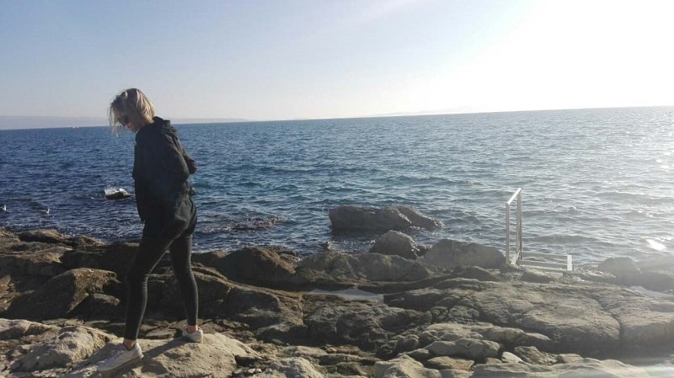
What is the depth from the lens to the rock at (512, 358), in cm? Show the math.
Opposite edges: (501, 357), (523, 360)
Actual span across the view ≈ 20.1 cm
Apparent span = √((523 - 501)² + (360 - 357)²) = 22 px
Focal length ≈ 490 px
Distance from the camera = focal length × actual span / apparent span = 490 × 20.1 / 22 = 447.7 cm
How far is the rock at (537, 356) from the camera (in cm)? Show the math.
Opposite edges: (516, 346), (550, 364)
Actual span across the view ≈ 34.8 cm
Apparent span = √((550 - 516)² + (364 - 346)²) = 38 px
Distance from the camera = focal length × actual span / apparent span = 490 × 34.8 / 38 = 448.7 cm
